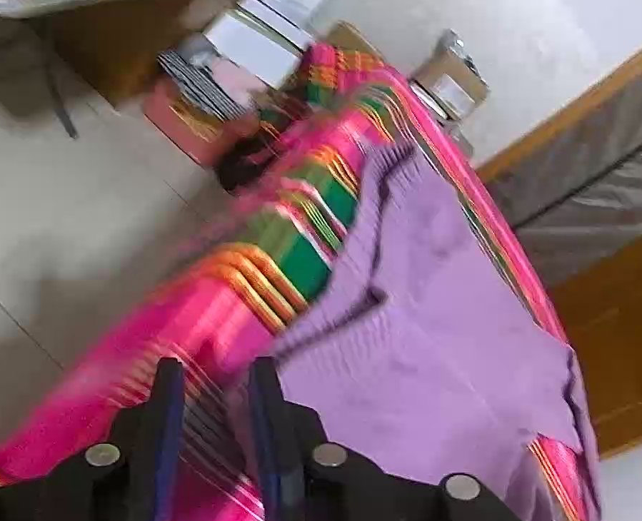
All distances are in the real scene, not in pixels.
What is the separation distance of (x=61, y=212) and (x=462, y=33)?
4.292ft

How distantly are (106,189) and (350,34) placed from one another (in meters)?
0.79

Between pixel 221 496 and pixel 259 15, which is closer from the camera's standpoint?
pixel 221 496

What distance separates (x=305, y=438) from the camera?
8.8 cm

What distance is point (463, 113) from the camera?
128.6cm

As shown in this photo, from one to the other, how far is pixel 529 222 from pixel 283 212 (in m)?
1.92

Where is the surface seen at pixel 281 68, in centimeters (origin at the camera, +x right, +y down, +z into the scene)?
(-9.6, -55.3, 118.4)

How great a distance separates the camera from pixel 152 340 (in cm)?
15.6

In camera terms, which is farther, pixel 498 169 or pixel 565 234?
pixel 565 234

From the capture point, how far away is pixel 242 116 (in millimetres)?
1132

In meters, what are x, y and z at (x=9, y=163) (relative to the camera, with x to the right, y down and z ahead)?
(-0.696, -0.226, 0.796)

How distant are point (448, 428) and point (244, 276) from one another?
17.0cm

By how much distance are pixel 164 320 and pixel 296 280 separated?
7.3cm

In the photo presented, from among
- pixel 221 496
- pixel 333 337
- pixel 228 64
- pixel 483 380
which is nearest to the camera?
pixel 221 496

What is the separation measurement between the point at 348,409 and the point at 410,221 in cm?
17.2

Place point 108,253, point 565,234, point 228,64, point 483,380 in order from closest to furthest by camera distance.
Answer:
point 483,380, point 108,253, point 228,64, point 565,234

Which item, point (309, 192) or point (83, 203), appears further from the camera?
point (83, 203)

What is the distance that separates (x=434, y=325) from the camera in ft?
0.96

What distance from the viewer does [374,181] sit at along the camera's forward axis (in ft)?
1.08

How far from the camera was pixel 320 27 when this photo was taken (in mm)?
1318

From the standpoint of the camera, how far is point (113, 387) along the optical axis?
0.14 meters

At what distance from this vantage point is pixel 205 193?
1.22 meters

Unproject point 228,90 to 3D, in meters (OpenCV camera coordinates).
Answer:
(-0.240, -0.471, 1.131)
